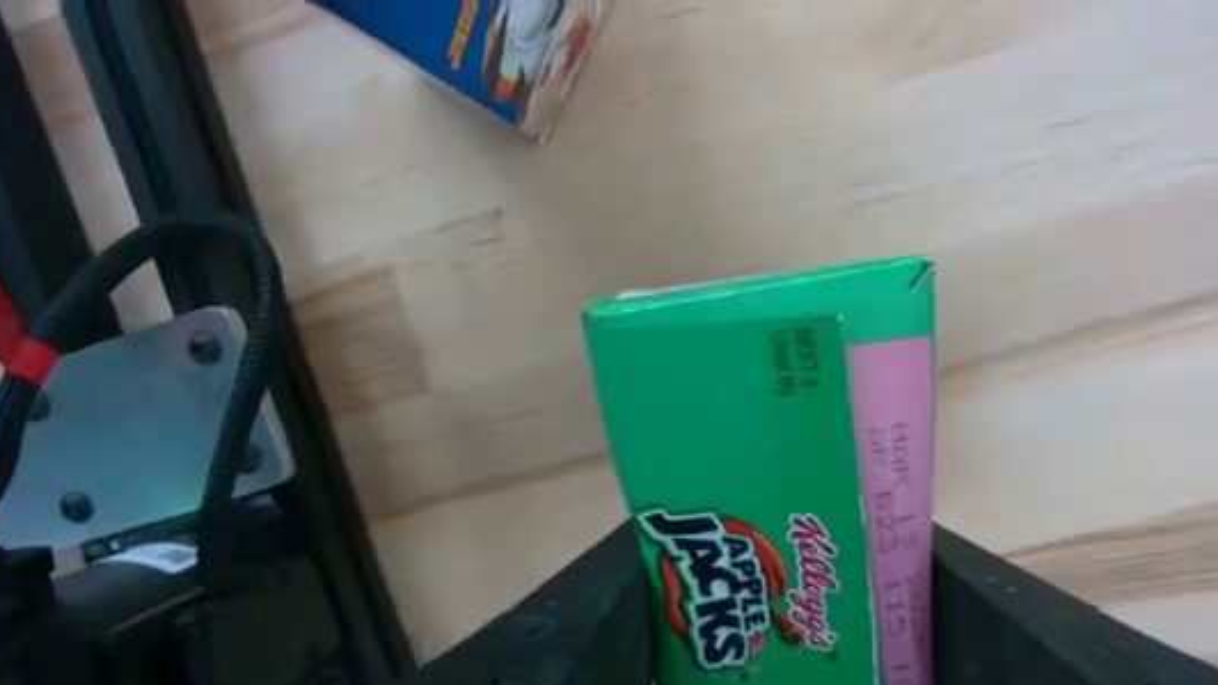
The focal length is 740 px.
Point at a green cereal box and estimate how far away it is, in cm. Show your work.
Pixel: (761, 369)
Opposite edges: (642, 544), (928, 541)
Apparent size = √((928 - 642)² + (544 - 541)²) = 286 px
Real size ≈ 3.4 cm
Depth = focal length · real size / apparent size = 740 · 3.4 / 286 = 8.8 cm
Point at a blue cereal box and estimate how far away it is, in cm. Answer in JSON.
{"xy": [502, 46], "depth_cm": 15.8}
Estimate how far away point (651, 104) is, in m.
0.203
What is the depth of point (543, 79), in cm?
18.2
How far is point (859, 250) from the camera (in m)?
0.205
